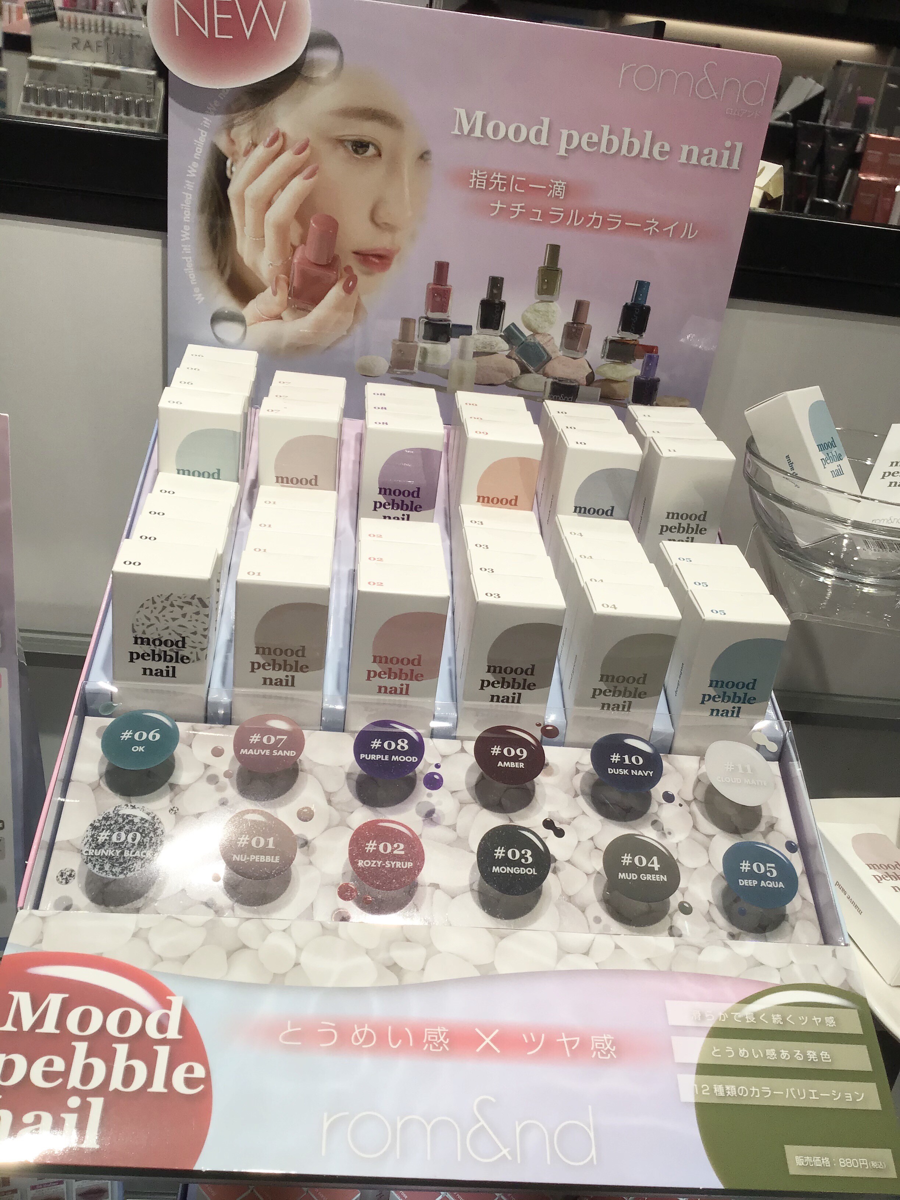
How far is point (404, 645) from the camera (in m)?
0.392
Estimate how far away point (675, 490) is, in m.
0.507
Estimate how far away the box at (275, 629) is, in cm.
39.8
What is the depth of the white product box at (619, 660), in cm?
44.2
